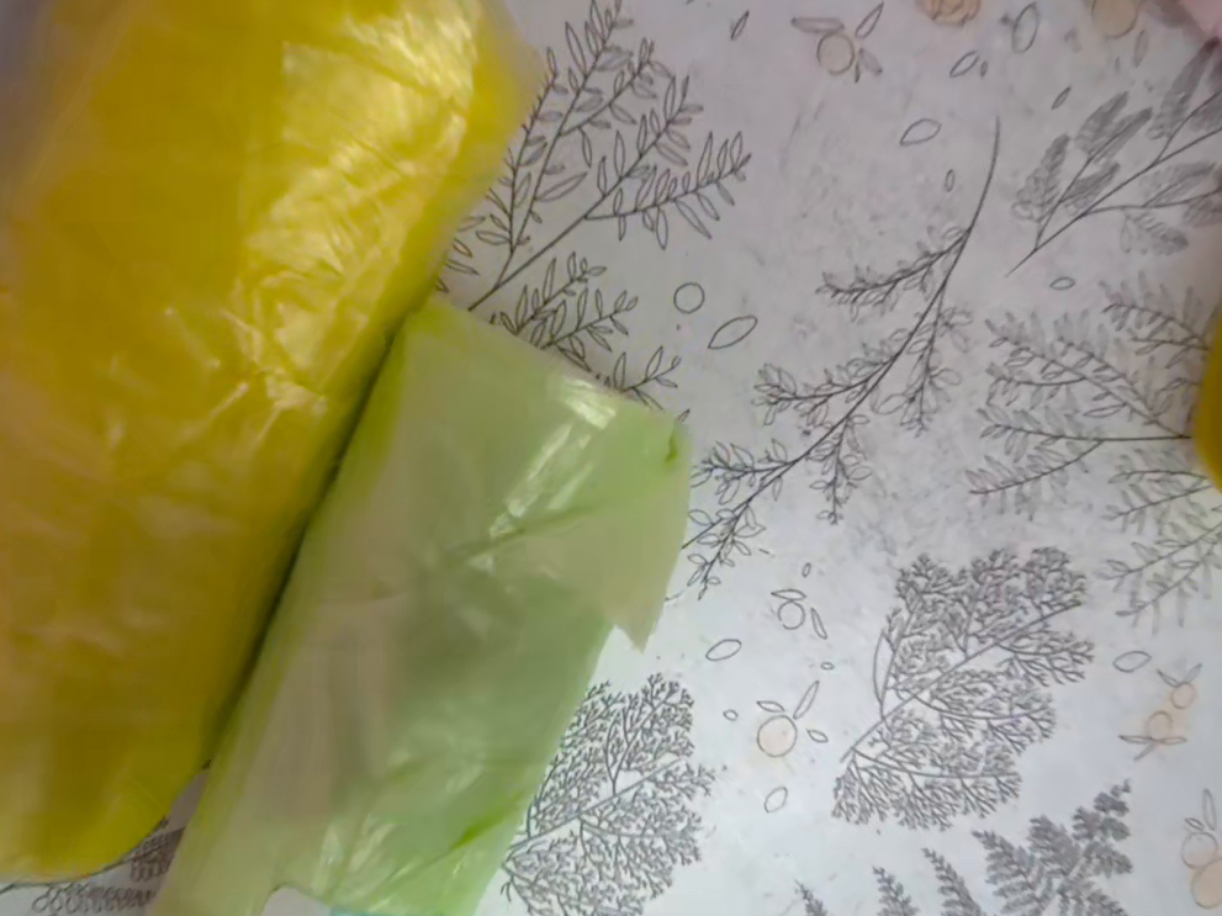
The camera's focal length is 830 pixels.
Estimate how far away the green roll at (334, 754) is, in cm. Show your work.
Actual size ≈ 5.0 cm
Edge pixels: (235, 709), (514, 836)
Apparent size = √((514 - 235)² + (836 - 709)²) = 307 px
Distance from the camera = focal length × actual size / apparent size = 830 × 5.0 / 307 = 13.5 cm
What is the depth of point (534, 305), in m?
0.162
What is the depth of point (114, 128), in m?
0.113
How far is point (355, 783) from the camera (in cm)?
12.7
